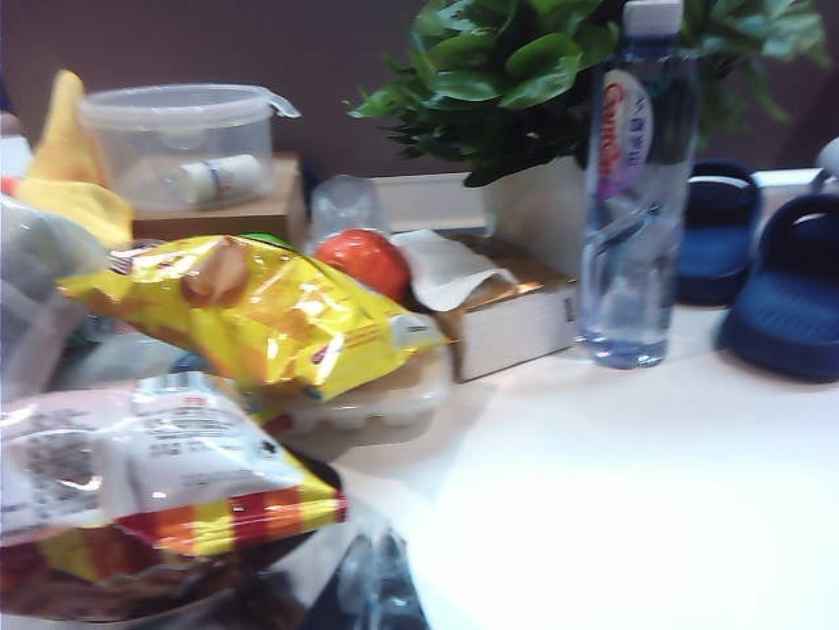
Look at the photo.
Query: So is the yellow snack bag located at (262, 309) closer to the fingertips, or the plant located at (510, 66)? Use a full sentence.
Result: Between the yellow snack bag located at (262, 309) and the plant located at (510, 66), the closer to the fingers is the yellow snack bag.
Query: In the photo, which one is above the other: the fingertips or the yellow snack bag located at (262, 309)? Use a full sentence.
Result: The yellow snack bag located at (262, 309) appears above the fingertips in the photo.
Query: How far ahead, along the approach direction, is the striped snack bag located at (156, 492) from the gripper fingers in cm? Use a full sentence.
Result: Along where the gripper points, the separation between its tips and the striped snack bag located at (156, 492) is 6.9 centimeters.
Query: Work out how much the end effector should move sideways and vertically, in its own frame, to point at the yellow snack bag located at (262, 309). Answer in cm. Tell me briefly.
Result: Move 8.5 centimeters to the left and 8.7 centimeters down.
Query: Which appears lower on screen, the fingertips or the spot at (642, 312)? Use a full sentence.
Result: The fingertips are lower in the image.
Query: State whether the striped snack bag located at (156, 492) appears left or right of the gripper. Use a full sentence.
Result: The striped snack bag located at (156, 492) lies to the gripper's left.
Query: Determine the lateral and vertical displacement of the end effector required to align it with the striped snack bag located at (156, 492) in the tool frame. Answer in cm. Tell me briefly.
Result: Move 7.9 centimeters to the left and 6.7 centimeters down.
